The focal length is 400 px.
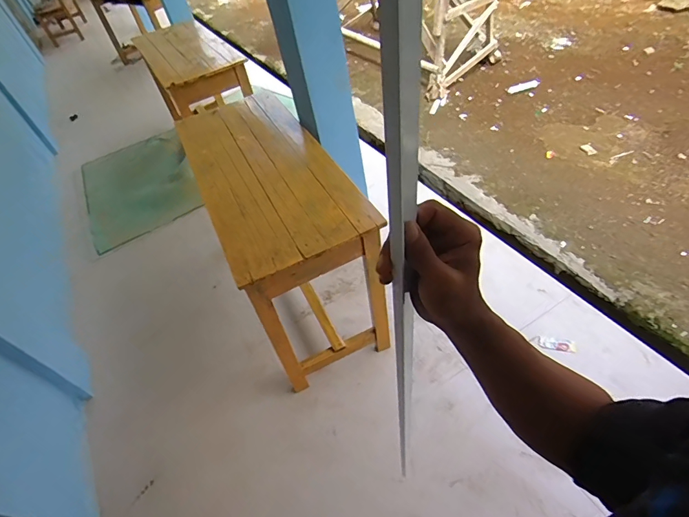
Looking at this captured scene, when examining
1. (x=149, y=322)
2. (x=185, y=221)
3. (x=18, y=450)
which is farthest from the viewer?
(x=185, y=221)

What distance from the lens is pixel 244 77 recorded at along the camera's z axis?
223.2 centimetres

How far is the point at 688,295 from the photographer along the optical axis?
5.971 feet

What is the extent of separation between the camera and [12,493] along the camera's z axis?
43.30 inches

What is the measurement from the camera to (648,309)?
5.945 ft

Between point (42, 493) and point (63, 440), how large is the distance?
0.709 ft

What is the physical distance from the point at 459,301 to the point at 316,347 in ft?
5.081

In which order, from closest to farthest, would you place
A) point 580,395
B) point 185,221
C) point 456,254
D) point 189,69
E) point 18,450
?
point 456,254
point 580,395
point 18,450
point 189,69
point 185,221

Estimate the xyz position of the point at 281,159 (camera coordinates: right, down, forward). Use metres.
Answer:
(-0.224, -0.351, 1.423)

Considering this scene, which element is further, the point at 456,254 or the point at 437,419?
the point at 437,419

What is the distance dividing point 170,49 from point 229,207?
1.706 m

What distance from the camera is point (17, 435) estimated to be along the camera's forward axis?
1217mm

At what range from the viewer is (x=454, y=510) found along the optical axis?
4.190ft

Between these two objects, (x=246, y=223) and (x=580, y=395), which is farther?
(x=246, y=223)

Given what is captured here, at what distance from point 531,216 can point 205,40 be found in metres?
2.200

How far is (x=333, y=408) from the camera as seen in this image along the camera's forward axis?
4.959ft

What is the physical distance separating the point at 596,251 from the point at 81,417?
2.478m

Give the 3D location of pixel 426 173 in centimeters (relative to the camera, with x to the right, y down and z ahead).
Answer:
(56.0, -57.7, 271.2)

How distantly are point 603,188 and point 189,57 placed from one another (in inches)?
100.45

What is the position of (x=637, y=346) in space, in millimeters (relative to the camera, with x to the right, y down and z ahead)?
(1118, 336, 1523)

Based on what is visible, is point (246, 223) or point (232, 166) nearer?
point (246, 223)

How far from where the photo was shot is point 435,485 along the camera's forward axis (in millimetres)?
1318

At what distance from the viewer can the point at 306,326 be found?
6.045 feet
